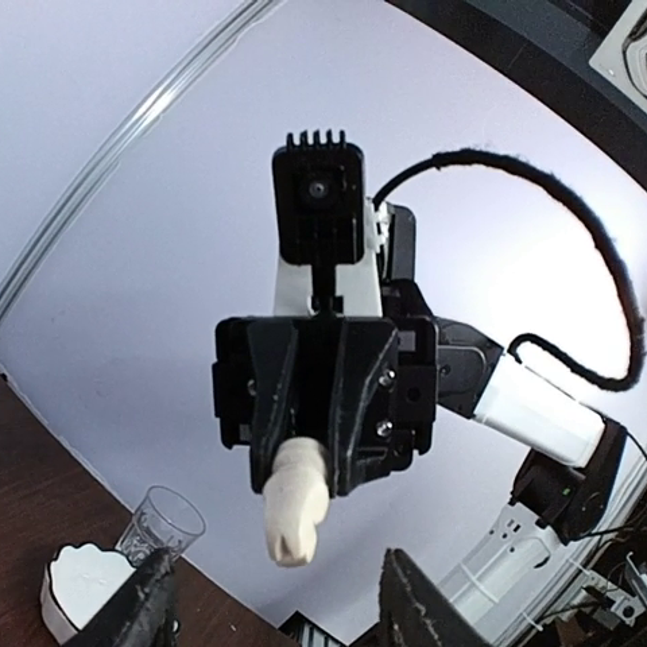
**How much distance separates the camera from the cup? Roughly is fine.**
About 467 millimeters

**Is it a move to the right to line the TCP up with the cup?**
No

